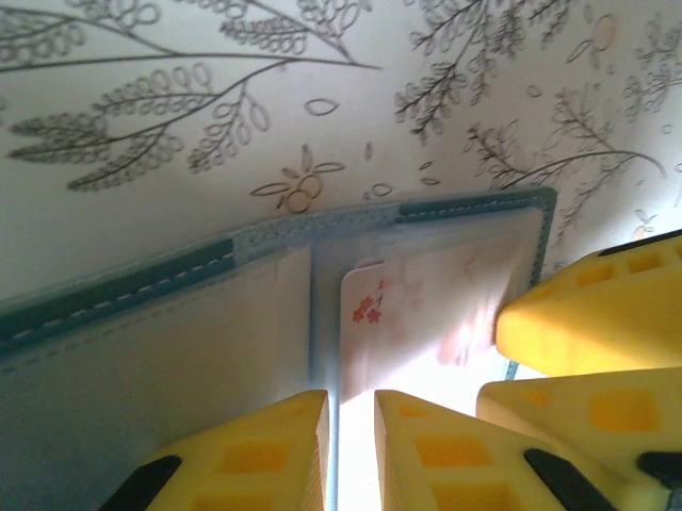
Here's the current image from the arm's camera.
(1) How far is the surface at [330, 61] from me, looking through this camera (centimeters)?
Solution: 7.7
(2) How far is the surface at [46, 277] from me, looking through this camera (centimeters)?
Solution: 6.7
(3) How far is the surface at [665, 263] from me, looking through this camera (centimeters)?
Solution: 10.4
(4) How far is the surface at [220, 91] from me, looking through this camera (centimeters)?
Solution: 6.9
(5) How far is the surface at [196, 348] from me, looking through this camera (centimeters)?
Solution: 7.9
(6) How far is the surface at [508, 346] from me, looking through this camera (centimeters)?
Solution: 12.1
(7) Work out how far the surface at [344, 219] is from the camera's viewpoint. I need it in centimeters.
Solution: 9.1
